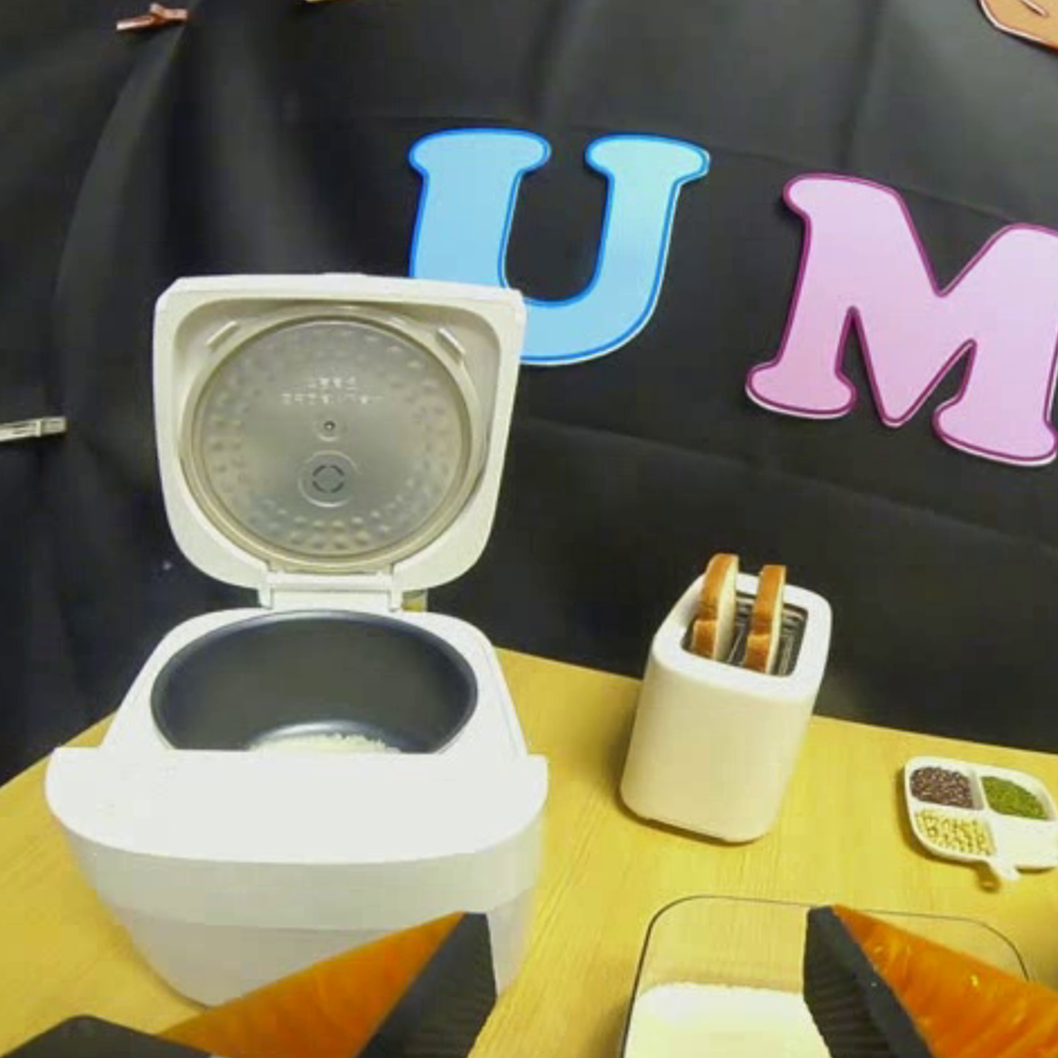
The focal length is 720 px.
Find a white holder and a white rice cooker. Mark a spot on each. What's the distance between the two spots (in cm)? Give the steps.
White holder: at (730, 730), depth ≈ 48.9 cm
White rice cooker: at (300, 829), depth ≈ 23.9 cm
Difference across the image ≈ 19.3 cm
Depth difference = 48.9 − 23.9 = 25.0 cm
Distance = √(difference across the image² + depth difference²) = √(19.3² + 25.0²) = 31.6 cm
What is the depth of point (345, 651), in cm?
48.1
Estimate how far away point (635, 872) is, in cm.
49.3
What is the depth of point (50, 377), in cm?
66.6
